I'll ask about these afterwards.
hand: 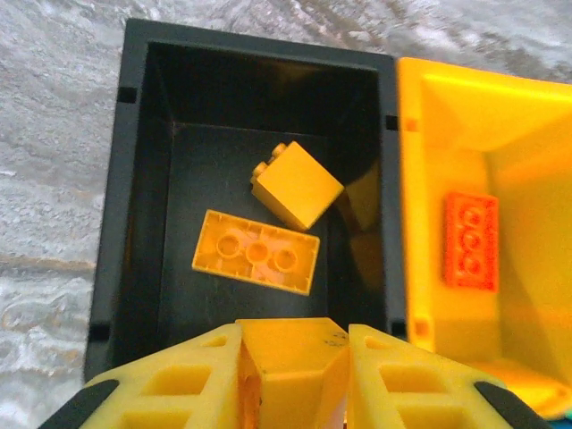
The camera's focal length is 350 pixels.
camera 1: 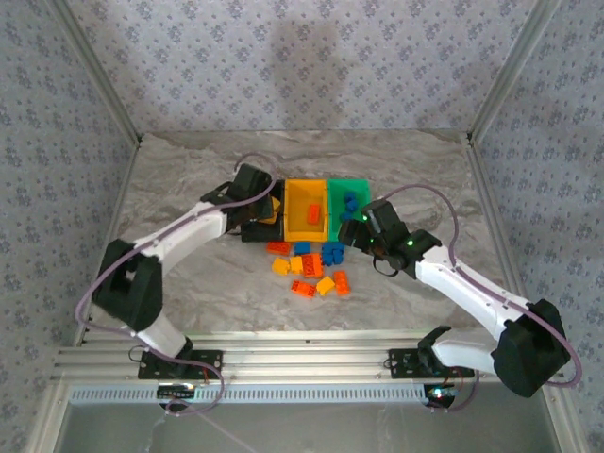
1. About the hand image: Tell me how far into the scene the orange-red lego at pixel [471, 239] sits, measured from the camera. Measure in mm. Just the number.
230
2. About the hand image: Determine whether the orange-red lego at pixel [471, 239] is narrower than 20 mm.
No.
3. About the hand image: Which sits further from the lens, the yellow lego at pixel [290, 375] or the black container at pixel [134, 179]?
black container
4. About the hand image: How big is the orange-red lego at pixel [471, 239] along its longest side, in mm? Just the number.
61
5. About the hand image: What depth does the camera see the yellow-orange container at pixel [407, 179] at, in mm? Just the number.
153
